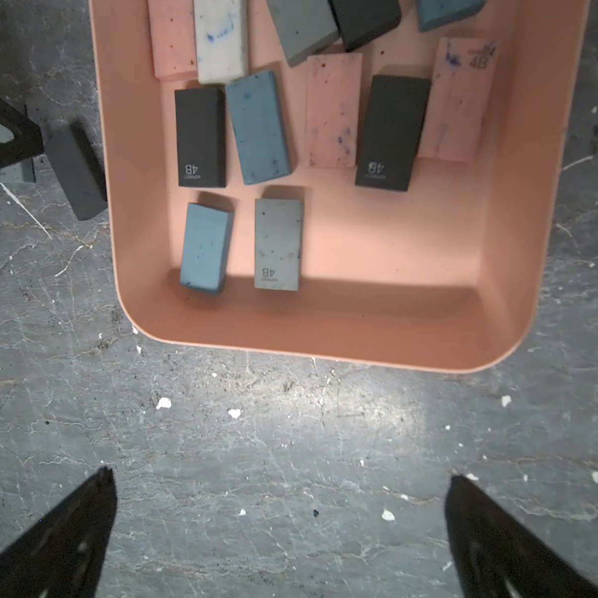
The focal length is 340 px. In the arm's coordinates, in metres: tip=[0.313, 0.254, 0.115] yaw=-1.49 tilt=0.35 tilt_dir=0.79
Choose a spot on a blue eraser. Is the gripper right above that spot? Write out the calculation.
Blue eraser: at (253, 104)
Where the gripper would land: (329, 353)
Offset right in the picture ≈ -0.040 m
Offset up in the picture ≈ 0.123 m
Picture right, in the arm's axes = (cos(yaw), sin(yaw)) = (cos(-1.49), sin(-1.49)) = (0.081, -0.997)
Picture up, in the arm's axes = (-sin(yaw), cos(yaw)) = (0.997, 0.081)
Move = offset right × picture right + offset up × picture up = -0.040 × (0.081, -0.997) + 0.123 × (0.997, 0.081) = (0.119, 0.050) m
New position = tip + move = (0.313, 0.254) + (0.119, 0.050) = (0.432, 0.304) m
Distance to move = √(0.119² + 0.050²) = 0.129 m
Lined up (within 0.02 m)? 0.129 ≥ 0.02, so no
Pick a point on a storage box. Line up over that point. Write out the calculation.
Storage box: at (423, 264)
Where the gripper would land: (329, 353)
Offset right in the picture ≈ 0.047 m
Offset up in the picture ≈ 0.050 m
Picture right, in the arm's axes = (cos(yaw), sin(yaw)) = (cos(-1.49), sin(-1.49)) = (0.081, -0.997)
Picture up, in the arm's axes = (-sin(yaw), cos(yaw)) = (0.997, 0.081)
Move = offset right × picture right + offset up × picture up = 0.047 × (0.081, -0.997) + 0.050 × (0.997, 0.081) = (0.054, -0.043) m
New position = tip + move = (0.313, 0.254) + (0.054, -0.043) = (0.367, 0.211) m
Distance to move = √(0.054² + (-0.043)²) = 0.069 m
Lined up before moving (within 0.02 m)? 0.069 ≥ 0.02, so no
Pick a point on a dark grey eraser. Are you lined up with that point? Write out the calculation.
Dark grey eraser: at (277, 213)
Where the gripper would land: (329, 353)
Offset right in the picture ≈ -0.029 m
Offset up in the picture ≈ 0.075 m
Picture right, in the arm's axes = (cos(yaw), sin(yaw)) = (cos(-1.49), sin(-1.49)) = (0.081, -0.997)
Picture up, in the arm's axes = (-sin(yaw), cos(yaw)) = (0.997, 0.081)
Move = offset right × picture right + offset up × picture up = -0.029 × (0.081, -0.997) + 0.075 × (0.997, 0.081) = (0.072, 0.035) m
New position = tip + move = (0.313, 0.254) + (0.072, 0.035) = (0.385, 0.289) m
Distance to move = √(0.072² + 0.035²) = 0.080 m
Lined up (within 0.02 m)? 0.080 ≥ 0.02, so no
